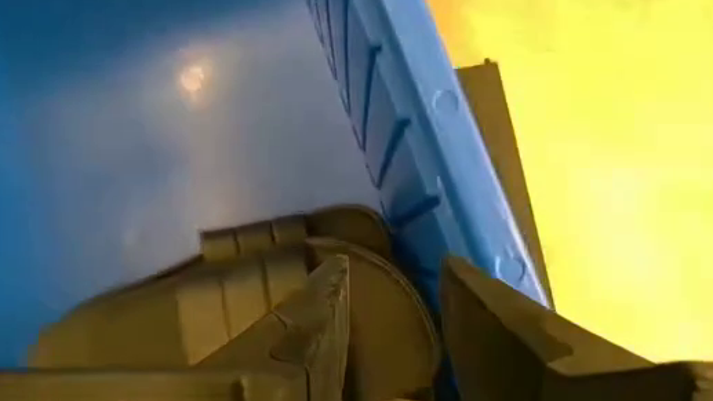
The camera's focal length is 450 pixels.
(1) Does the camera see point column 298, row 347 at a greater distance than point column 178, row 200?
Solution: no
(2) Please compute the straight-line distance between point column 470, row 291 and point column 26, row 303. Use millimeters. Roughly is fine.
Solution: approx 389 mm
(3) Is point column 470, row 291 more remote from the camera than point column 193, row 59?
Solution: no
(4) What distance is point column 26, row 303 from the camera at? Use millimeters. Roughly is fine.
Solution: About 347 mm.
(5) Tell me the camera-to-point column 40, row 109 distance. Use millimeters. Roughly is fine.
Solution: Roughly 362 mm from the viewpoint.
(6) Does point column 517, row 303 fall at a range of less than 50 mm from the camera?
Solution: no
